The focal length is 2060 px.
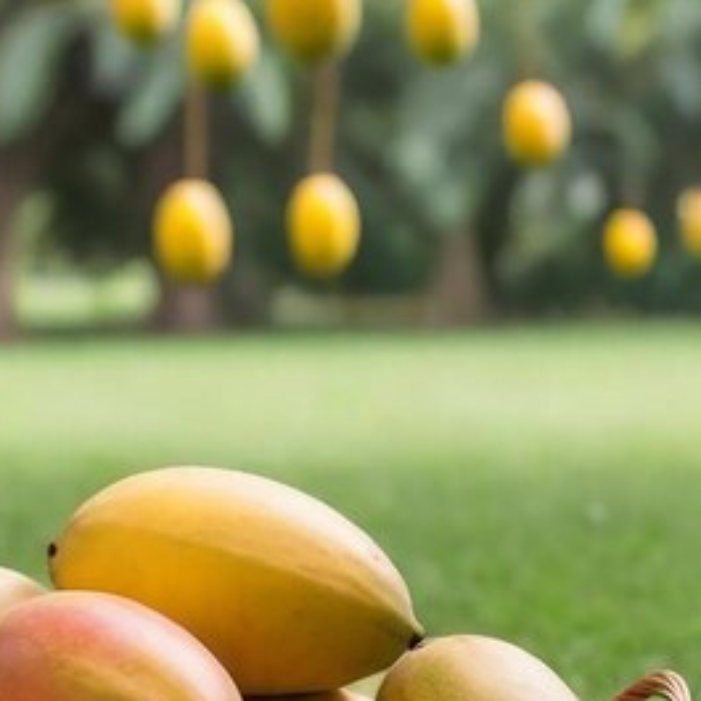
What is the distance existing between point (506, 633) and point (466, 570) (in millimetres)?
804

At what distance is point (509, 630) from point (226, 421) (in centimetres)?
532

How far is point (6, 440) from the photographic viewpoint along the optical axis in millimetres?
8546

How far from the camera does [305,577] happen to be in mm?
1852

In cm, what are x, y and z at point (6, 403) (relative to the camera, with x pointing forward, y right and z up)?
(1086, -183, -28)

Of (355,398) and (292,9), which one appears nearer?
(292,9)

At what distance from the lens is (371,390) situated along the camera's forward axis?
11659 millimetres

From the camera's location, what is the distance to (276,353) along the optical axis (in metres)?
16.3

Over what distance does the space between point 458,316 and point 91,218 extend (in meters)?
4.65

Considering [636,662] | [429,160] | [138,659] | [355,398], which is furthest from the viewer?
[429,160]

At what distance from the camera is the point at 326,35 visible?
15.1ft

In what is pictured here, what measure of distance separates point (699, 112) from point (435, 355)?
21.1 ft

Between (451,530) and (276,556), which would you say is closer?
(276,556)

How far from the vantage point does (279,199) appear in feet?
75.2

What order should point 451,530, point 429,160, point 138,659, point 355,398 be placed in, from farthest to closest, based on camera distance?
point 429,160 → point 355,398 → point 451,530 → point 138,659

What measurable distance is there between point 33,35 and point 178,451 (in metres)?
11.8

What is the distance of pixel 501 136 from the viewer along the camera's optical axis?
20.7 meters

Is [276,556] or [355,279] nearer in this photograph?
[276,556]

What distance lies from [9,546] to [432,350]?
11564 mm

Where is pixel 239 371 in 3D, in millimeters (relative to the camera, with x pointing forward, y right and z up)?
(13569, -731, -139)

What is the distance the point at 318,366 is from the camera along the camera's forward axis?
1417cm

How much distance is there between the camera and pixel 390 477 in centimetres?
703

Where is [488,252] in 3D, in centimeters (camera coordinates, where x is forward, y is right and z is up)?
(2458, 161, 115)
